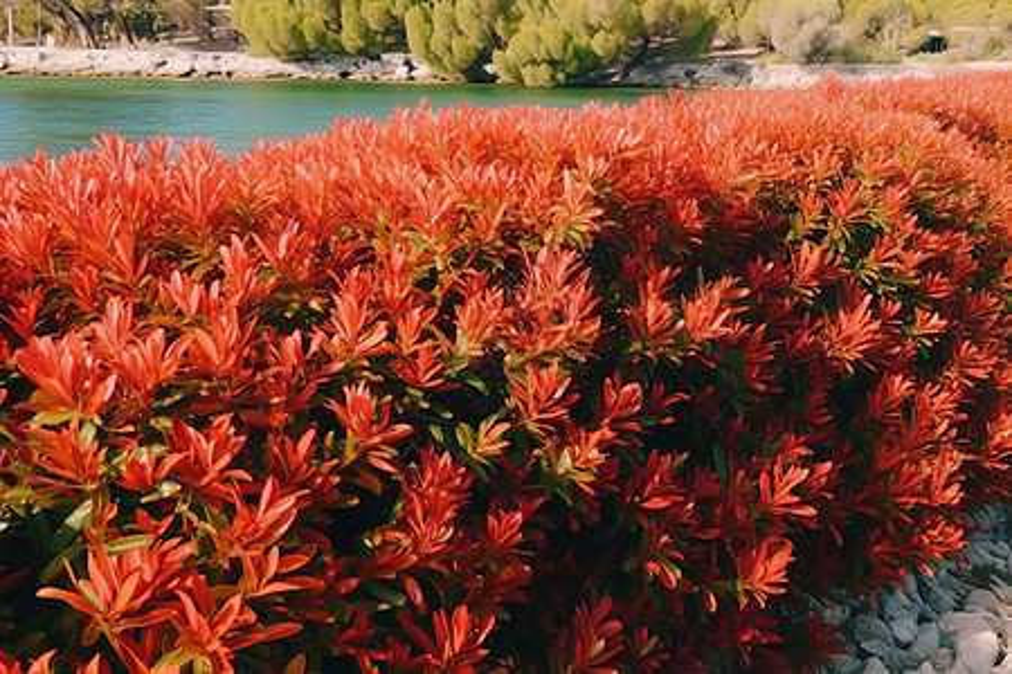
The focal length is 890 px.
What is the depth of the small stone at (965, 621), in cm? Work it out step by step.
Opposite edges: (939, 625), (992, 625)
Real size ~ 20.2 cm
Size in pixels = 992 - 939 = 53 px
Depth = focal length * real size / size in pixels = 890 * 20.2 / 53 = 339.2 cm
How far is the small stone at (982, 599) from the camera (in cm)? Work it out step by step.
Opposite edges: (964, 607), (999, 603)
Real size ~ 14.0 cm
Size in pixels = sqrt((999 - 964)**2 + (607 - 603)**2) = 35 px
Depth = focal length * real size / size in pixels = 890 * 14.0 / 35 = 356.0 cm
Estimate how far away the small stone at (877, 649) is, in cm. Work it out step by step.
Opposite edges: (860, 643), (893, 651)
Real size ~ 12.1 cm
Size in pixels = sqrt((893 - 860)**2 + (651 - 643)**2) = 34 px
Depth = focal length * real size / size in pixels = 890 * 12.1 / 34 = 316.7 cm
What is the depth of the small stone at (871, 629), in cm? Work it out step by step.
Opposite edges: (854, 630), (890, 630)
Real size ~ 13.4 cm
Size in pixels = 890 - 854 = 36 px
Depth = focal length * real size / size in pixels = 890 * 13.4 / 36 = 331.3 cm
